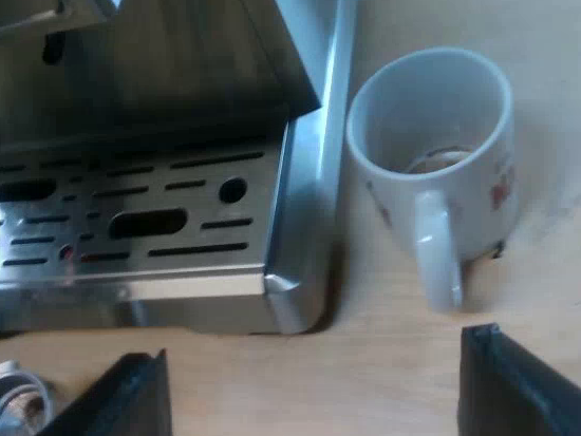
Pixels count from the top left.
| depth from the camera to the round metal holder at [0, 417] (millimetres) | 373 |
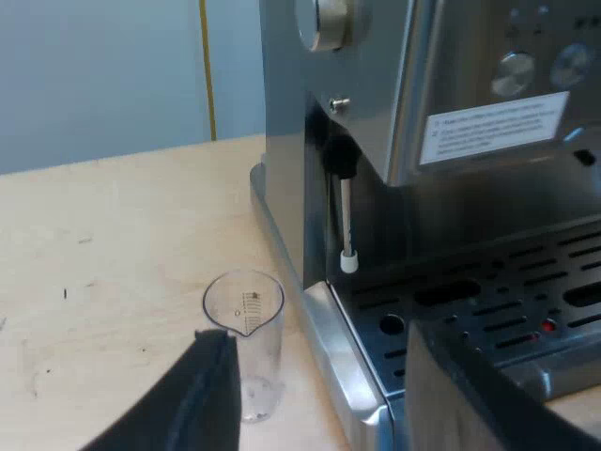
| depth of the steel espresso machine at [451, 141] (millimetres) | 252 |
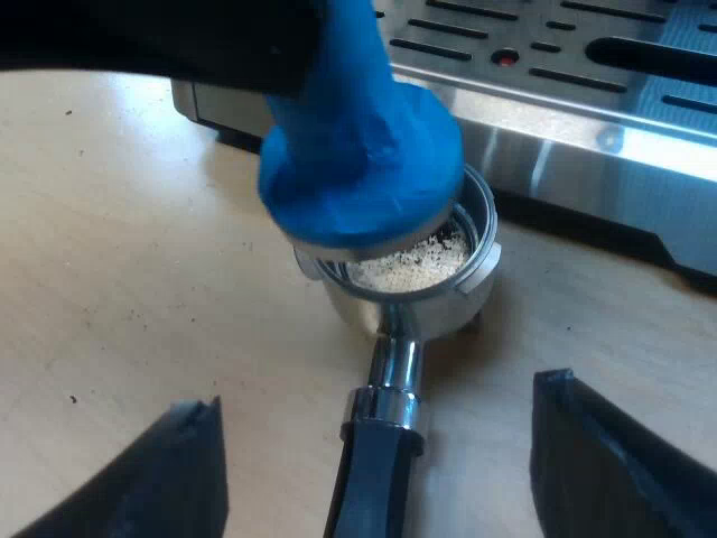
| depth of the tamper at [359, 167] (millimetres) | 153 |
